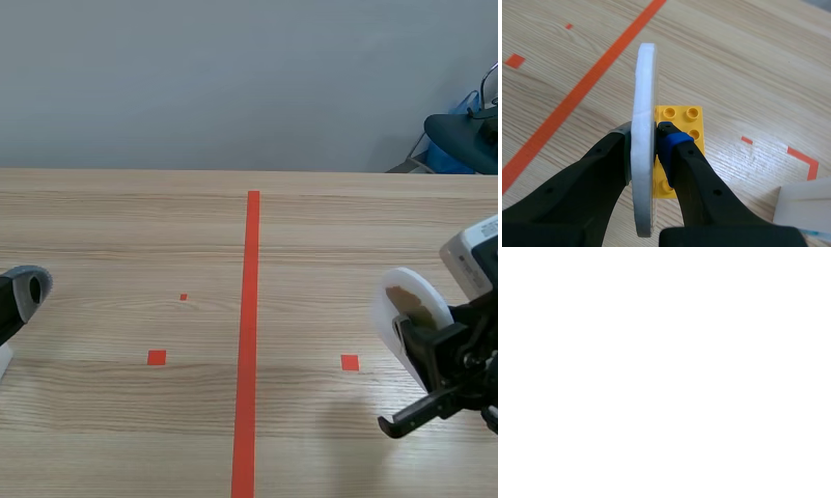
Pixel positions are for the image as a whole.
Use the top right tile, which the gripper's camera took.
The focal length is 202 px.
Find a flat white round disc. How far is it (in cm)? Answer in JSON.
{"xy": [643, 77], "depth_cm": 8.6}
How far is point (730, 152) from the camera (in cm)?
25.3
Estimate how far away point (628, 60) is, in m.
0.29
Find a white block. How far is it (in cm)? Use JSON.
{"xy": [805, 206], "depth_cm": 19.0}
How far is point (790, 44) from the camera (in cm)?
33.8
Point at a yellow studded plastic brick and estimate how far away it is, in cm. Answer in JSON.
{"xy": [682, 116], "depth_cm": 16.9}
